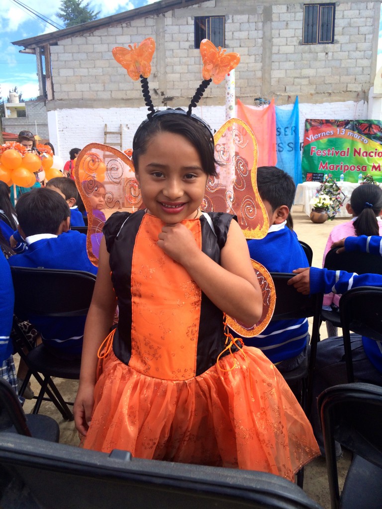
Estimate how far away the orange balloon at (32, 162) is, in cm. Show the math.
Edge pixels: (31, 153), (31, 172)
True span ≈ 21.5 cm
Span in pixels = 172 − 153 = 19 px
Focal length ≈ 380 px
Depth = focal length × true span / span in pixels = 380 × 21.5 / 19 = 430.0 cm
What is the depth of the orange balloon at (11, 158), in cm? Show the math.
Edge pixels: (0, 159), (22, 159)
True span ≈ 24.1 cm
Span in pixels = 22 − 0 = 22 px
Depth = focal length × true span / span in pixels = 380 × 24.1 / 22 = 416.3 cm
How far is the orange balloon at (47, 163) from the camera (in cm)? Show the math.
Edge pixels: (48, 154), (48, 170)
True span ≈ 22.7 cm
Span in pixels = 170 − 154 = 16 px
Depth = focal length × true span / span in pixels = 380 × 22.7 / 16 = 539.1 cm
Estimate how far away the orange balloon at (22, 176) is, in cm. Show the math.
Edge pixels: (11, 177), (35, 177)
True span ≈ 26.6 cm
Span in pixels = 35 − 11 = 24 px
Depth = focal length × true span / span in pixels = 380 × 26.6 / 24 = 421.2 cm
